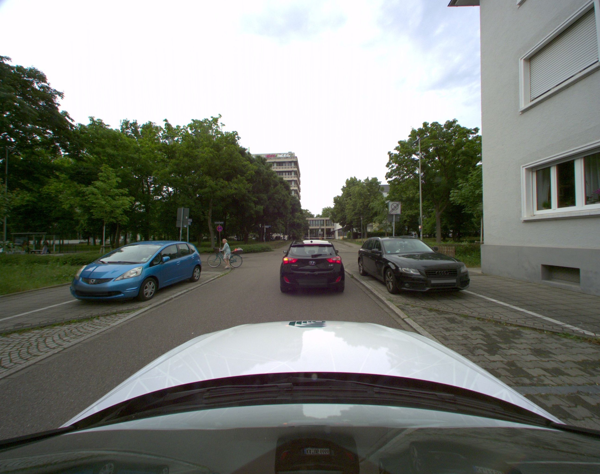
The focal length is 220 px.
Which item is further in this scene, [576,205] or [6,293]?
[6,293]

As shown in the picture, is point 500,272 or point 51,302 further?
point 500,272

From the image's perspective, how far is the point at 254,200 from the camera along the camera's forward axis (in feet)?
92.2

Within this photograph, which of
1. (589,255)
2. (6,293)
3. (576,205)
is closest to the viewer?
(589,255)

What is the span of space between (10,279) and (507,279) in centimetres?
1482

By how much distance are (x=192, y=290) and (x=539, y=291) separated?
9339 mm

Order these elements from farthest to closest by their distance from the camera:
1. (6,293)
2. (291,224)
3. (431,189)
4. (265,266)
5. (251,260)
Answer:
1. (291,224)
2. (431,189)
3. (251,260)
4. (265,266)
5. (6,293)

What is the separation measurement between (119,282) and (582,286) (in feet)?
35.0

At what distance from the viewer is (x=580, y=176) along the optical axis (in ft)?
17.4

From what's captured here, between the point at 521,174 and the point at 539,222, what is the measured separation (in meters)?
1.47

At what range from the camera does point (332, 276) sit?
5712 mm

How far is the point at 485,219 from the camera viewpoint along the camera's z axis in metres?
7.84

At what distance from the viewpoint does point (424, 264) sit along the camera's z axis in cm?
513

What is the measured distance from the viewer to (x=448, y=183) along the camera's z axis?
2445 centimetres

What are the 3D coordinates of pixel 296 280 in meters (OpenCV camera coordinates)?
(-0.19, 1.12, 5.69)

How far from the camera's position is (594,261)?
15.9 feet

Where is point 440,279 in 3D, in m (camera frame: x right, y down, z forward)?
(3.03, 0.96, 4.98)

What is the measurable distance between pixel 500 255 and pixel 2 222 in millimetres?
15576

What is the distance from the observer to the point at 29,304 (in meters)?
5.35

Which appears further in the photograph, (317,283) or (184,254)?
(184,254)

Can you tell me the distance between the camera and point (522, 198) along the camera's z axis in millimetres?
6503

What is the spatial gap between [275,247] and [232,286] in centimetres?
2195

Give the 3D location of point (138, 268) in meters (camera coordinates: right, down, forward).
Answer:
(-4.21, 0.83, 5.70)
